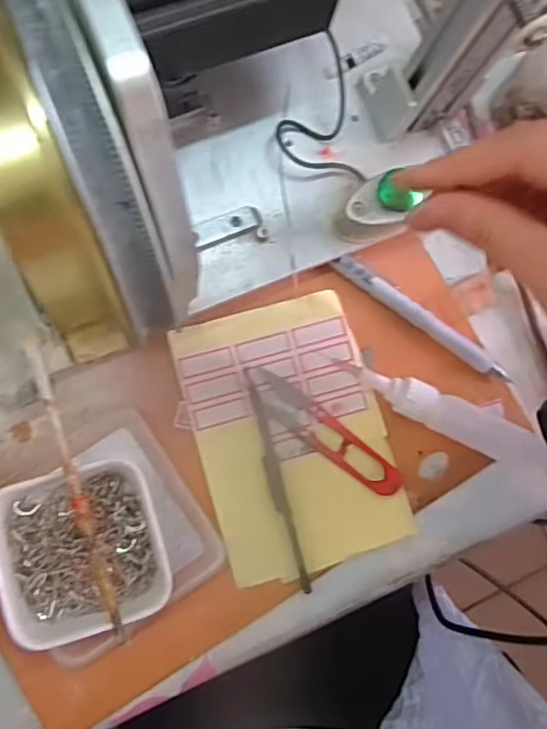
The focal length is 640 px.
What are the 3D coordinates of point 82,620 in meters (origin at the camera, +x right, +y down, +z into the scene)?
(-0.098, 0.130, 0.317)

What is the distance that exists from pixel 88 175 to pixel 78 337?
0.074m

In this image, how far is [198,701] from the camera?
0.558 m

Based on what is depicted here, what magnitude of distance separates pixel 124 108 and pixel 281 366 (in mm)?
219

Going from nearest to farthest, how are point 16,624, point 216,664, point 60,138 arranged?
1. point 60,138
2. point 16,624
3. point 216,664

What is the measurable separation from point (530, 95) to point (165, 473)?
1.000ft

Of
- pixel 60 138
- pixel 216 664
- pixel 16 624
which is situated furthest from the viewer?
pixel 216 664

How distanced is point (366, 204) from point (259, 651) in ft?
0.838

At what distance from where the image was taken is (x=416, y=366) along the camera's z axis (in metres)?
0.396

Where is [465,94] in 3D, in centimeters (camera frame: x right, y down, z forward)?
(10.7, -15.1, 36.3)

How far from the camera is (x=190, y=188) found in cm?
35.3

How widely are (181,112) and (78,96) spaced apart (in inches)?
8.03

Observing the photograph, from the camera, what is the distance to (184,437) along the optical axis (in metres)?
0.355

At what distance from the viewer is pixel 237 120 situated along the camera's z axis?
36.8 centimetres

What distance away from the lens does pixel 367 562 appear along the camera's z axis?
0.369 metres

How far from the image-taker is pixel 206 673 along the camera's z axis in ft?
1.143

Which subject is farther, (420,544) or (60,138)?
(420,544)

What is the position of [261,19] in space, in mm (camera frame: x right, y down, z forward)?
(-6, -165, 307)

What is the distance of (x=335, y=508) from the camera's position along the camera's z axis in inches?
14.34

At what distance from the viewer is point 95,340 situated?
0.750 feet

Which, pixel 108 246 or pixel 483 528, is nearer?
pixel 108 246

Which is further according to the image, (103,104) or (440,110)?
(440,110)

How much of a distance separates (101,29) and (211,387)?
221mm
